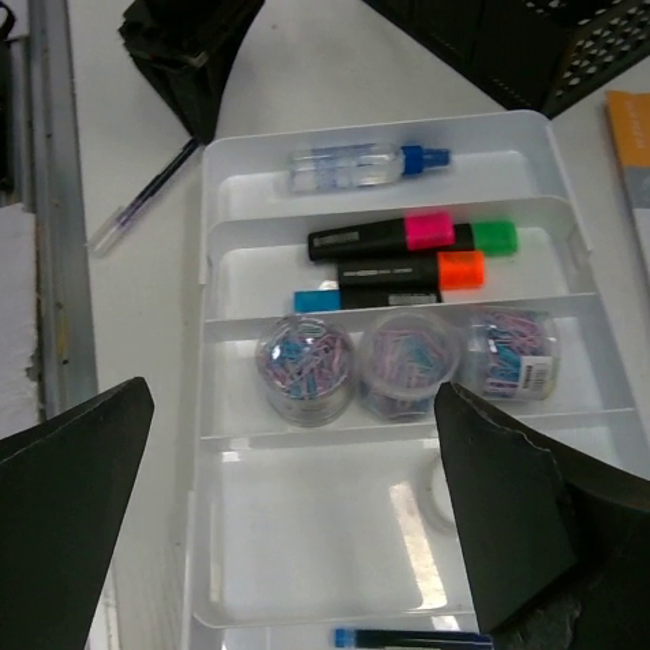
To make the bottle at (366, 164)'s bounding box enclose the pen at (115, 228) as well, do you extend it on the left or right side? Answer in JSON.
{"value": "left"}
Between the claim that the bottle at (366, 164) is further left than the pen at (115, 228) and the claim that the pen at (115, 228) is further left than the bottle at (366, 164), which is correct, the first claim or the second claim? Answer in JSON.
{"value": "the second claim"}
